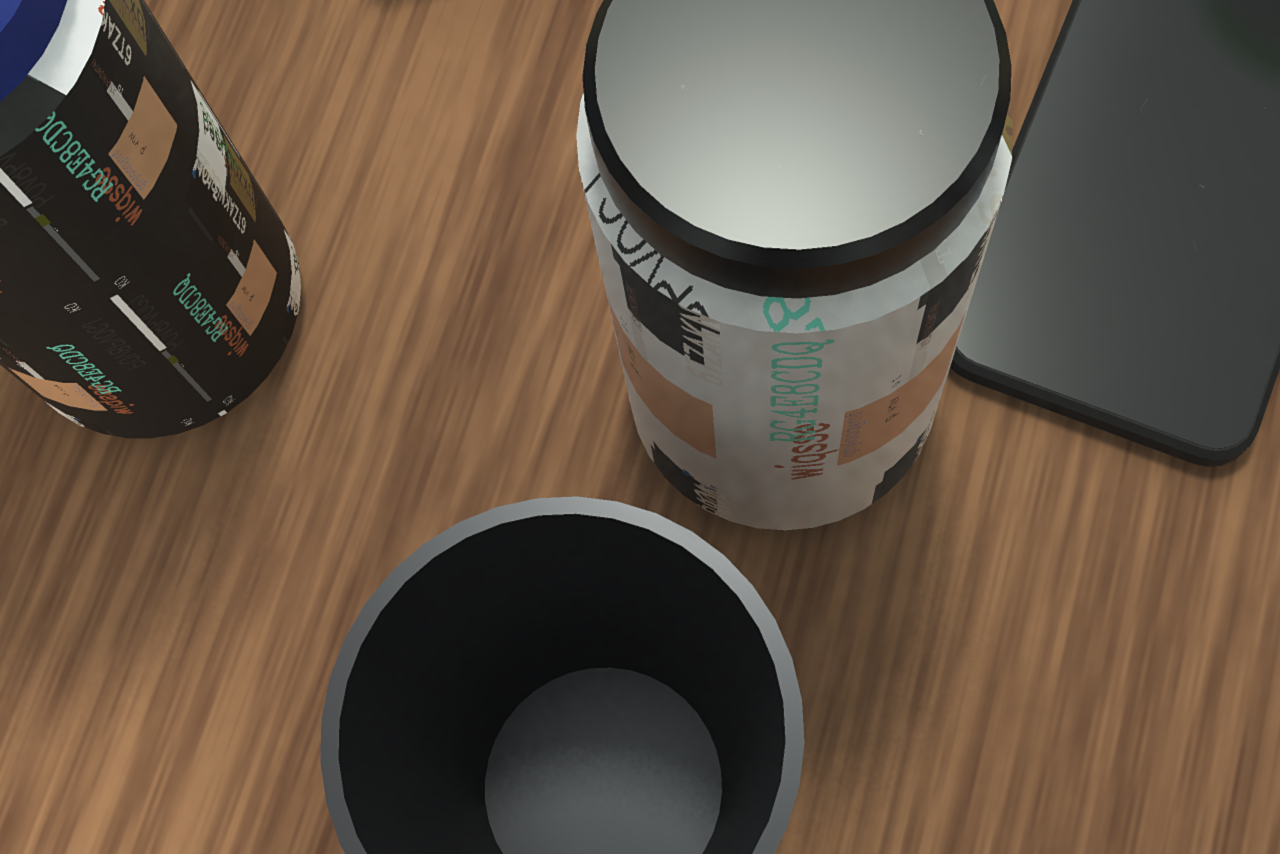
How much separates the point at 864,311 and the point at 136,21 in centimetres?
13.3

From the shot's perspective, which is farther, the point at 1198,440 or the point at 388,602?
the point at 1198,440

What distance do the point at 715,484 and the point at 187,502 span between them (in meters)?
0.123

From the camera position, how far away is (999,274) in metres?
0.377

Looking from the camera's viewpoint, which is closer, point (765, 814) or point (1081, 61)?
point (765, 814)

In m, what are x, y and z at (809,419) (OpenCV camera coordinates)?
(0.029, -0.001, 0.293)

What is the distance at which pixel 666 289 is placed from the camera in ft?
0.843

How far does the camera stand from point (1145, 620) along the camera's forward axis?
14.13 inches

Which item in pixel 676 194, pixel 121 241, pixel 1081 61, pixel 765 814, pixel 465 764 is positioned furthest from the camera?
pixel 1081 61

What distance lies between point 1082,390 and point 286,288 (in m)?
0.175

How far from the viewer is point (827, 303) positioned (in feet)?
0.827

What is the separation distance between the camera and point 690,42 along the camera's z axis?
0.248 metres

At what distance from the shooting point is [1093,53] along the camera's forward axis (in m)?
0.392

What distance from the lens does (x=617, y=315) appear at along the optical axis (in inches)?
11.74

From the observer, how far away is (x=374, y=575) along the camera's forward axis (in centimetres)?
37.3

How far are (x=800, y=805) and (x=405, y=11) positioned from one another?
0.694ft

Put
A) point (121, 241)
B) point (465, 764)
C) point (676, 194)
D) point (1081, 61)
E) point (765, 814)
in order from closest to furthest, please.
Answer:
point (676, 194)
point (765, 814)
point (121, 241)
point (465, 764)
point (1081, 61)

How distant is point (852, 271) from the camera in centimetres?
24.1

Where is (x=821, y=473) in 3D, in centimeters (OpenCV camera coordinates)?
(3.5, 0.9, 32.6)

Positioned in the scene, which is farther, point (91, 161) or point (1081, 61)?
point (1081, 61)

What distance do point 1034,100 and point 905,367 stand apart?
132 millimetres

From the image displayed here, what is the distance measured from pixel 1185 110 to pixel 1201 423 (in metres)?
0.075

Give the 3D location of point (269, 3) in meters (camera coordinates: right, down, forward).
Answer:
(-0.091, -0.104, 0.420)
